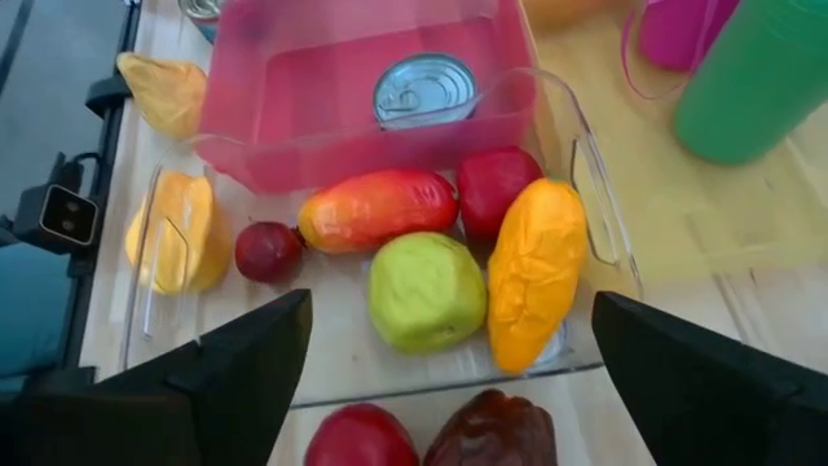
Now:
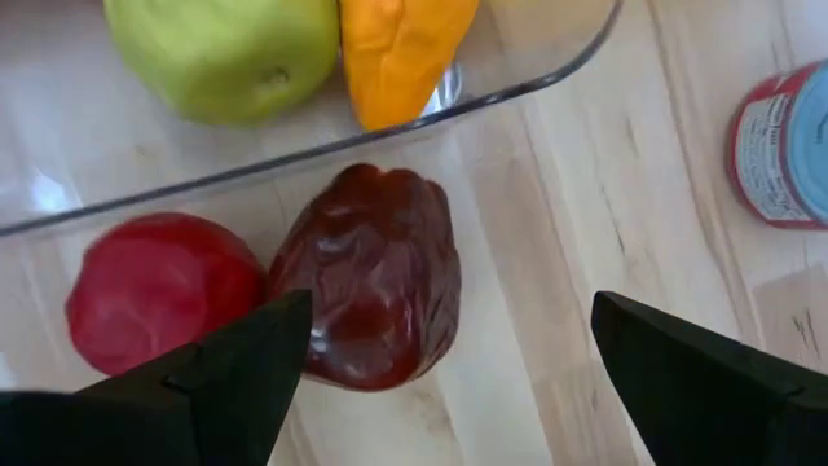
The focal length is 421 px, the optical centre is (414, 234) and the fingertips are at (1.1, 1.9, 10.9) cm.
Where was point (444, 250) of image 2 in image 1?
[546, 462]
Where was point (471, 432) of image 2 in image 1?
out of view
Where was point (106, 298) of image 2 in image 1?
[329, 458]
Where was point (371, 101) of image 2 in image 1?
[503, 349]
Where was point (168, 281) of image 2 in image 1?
[364, 451]
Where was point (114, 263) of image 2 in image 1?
[336, 434]
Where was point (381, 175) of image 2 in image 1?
[506, 400]
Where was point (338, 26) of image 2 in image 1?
[486, 305]
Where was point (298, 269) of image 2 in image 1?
[445, 458]
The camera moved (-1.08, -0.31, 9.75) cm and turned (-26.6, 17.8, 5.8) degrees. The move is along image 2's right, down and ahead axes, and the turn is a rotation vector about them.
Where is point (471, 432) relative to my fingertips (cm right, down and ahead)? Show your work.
Same point in image 1: out of view, so can't triangulate
Depth ≈ 21.3 cm
Right of the camera = (x - centre x) · depth / focal length = (471 - 414) · 21.3 / 421 = 2.9 cm
Down from the camera = (y - centre y) · depth / focal length = (432 - 234) · 21.3 / 421 = 10.0 cm
From the fingertips = (right, down, depth) - fingertips = (2.9, 10.0, 21.3) - (1.1, 1.9, 10.9) = (1.8, 8.1, 10.4) cm
Between the fingers? no
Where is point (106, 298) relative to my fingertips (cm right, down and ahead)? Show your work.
Same point in image 1: (329, 458)
Lens distortion: small
With the camera's turn undone = (329, 458) rotated by (26.6, -17.8, -5.8) degrees = (213, 268)
Shift in x = 213 - 106 = 107 px
Pixels from centre = 213 - 414 = -201 px
Depth = (focal length · move right - pixels from centre · move ahead) / shift = (421 · (-1.08) - (-201) · 9.75) / 107 = (-454.68 - (-1959.75)) / 107 = 1505.07 / 107 = 14.1 cm
Right of the camera ≈ -10.5 cm
Down from the camera ≈ 2.2 cm
From the fingertips = (right, down, depth) - fingertips = (-10.5, 2.2, 14.1) - (1.1, 1.9, 10.9) = (-11.6, 0.3, 3.2) cm
Between the fingers? no
